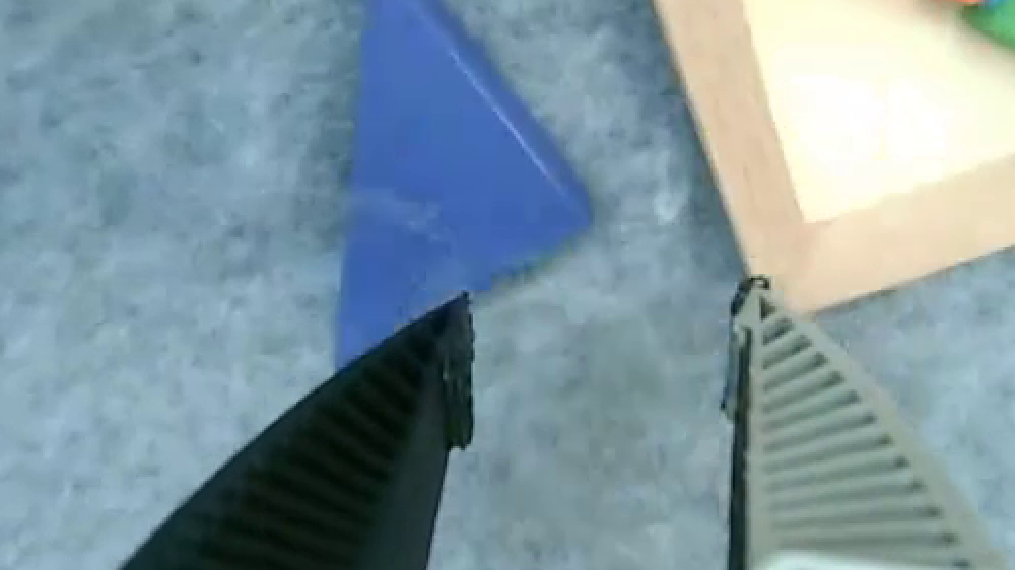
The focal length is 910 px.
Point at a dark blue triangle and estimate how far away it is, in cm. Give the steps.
Location: (463, 193)
Endpoints: (354, 152), (570, 171)
Span in the image = √((570 - 354)² + (171 - 152)²) = 217 px
Physical span ≈ 2.9 cm
Depth = focal length × physical span / span in the image = 910 × 2.9 / 217 = 12.2 cm
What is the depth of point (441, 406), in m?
0.116
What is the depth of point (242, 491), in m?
0.091
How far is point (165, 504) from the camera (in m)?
0.165
